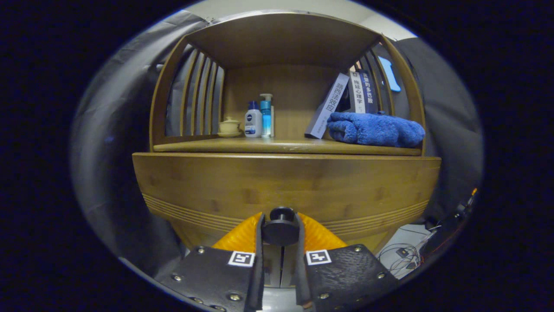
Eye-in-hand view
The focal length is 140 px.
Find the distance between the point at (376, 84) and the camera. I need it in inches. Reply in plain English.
The depth of the point at (376, 84) is 10.9 in.
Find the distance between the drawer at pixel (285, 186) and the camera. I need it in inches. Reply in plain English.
The depth of the drawer at pixel (285, 186) is 6.2 in.
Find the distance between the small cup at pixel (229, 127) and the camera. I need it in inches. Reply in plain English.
The depth of the small cup at pixel (229, 127) is 16.7 in.
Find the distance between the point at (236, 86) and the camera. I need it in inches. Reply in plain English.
The depth of the point at (236, 86) is 18.8 in.
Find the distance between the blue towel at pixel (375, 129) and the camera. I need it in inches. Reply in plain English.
The depth of the blue towel at pixel (375, 129) is 6.6 in.
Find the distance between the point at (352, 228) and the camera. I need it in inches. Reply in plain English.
The depth of the point at (352, 228) is 6.6 in.
